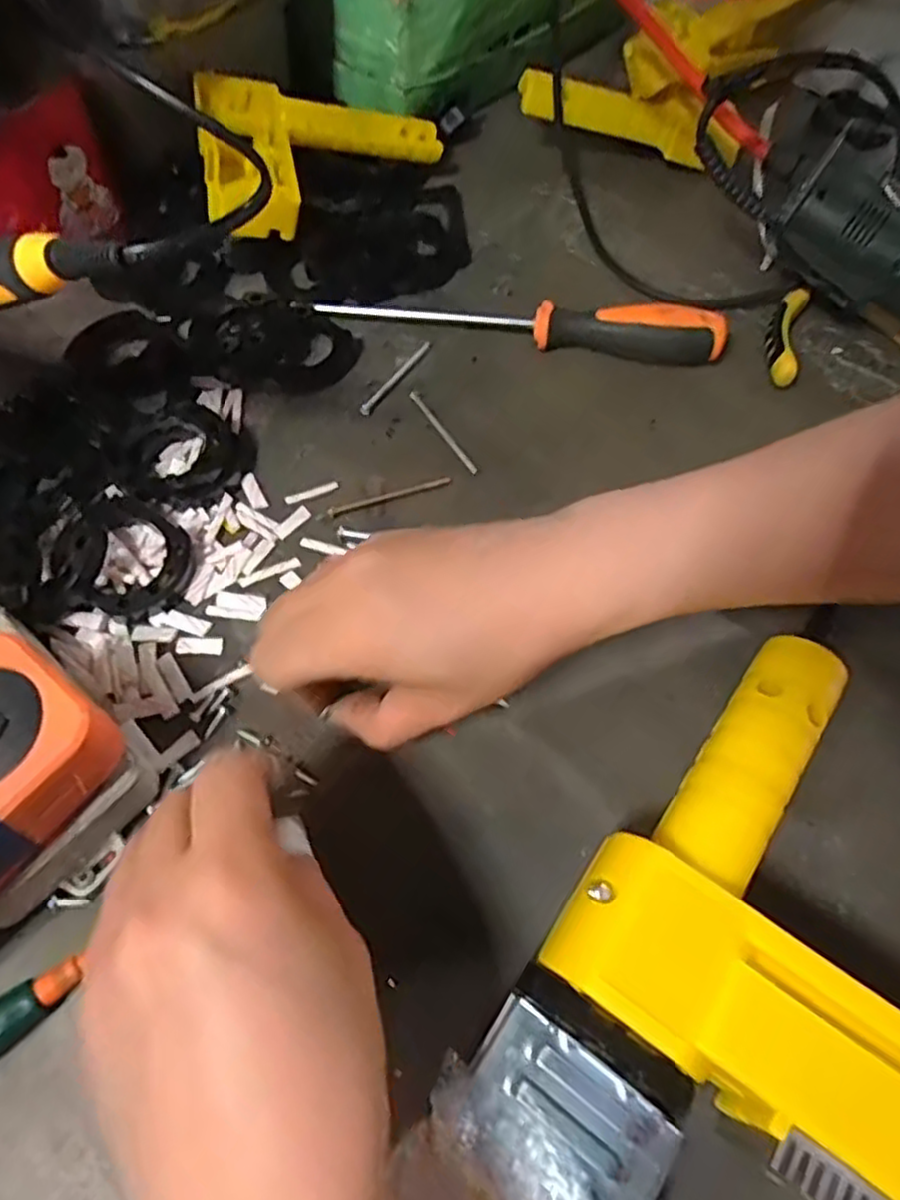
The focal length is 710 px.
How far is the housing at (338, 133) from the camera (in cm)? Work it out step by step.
Endpoints: (193, 100), (443, 150)
Real span ≈ 15.6 cm
Span in pixels = √((443 - 193)² + (150 - 100)²) = 255 px
Depth = focal length · real span / span in pixels = 710 · 15.6 / 255 = 43.4 cm
